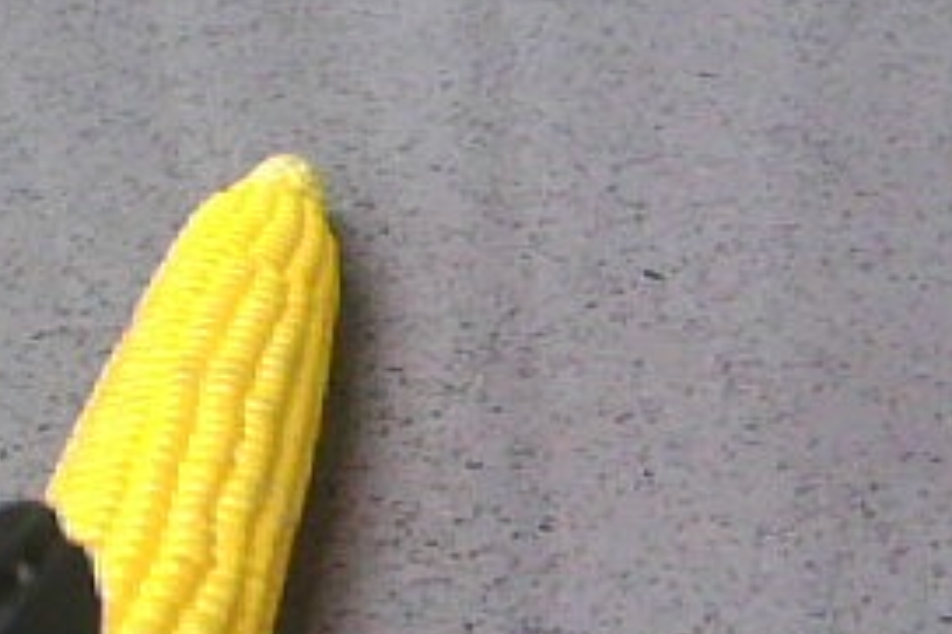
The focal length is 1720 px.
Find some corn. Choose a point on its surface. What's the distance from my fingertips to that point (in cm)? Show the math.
Where the fingertips would meet: pixel (660, 614), depth ~ 11.7 cm
Corn: pixel (180, 481), depth ~ 32.9 cm
Forward = object depth - fingertip depth = 32.9 - 11.7 = 21.2 cm
Right of the fingertips ~ -8.6 cm
Down from the fingertips ~ 3.3 cm
Distance = sqrt(forward**2 + right**2 + down**2) = sqrt(21.2**2 + (-8.6)**2 + 3.3**2) = 23.1 cm
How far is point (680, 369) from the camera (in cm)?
41.7
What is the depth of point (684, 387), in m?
0.412
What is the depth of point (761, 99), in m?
0.512
